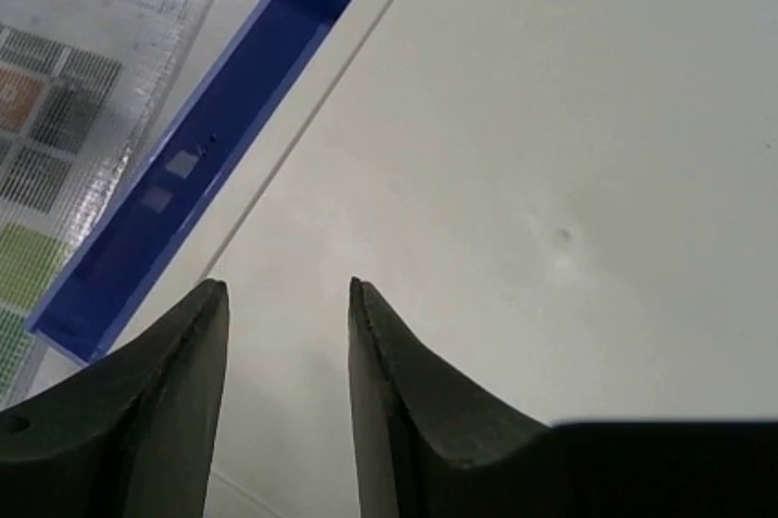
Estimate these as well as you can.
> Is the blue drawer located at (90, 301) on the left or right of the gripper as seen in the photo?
left
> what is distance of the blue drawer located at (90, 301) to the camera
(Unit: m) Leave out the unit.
0.306
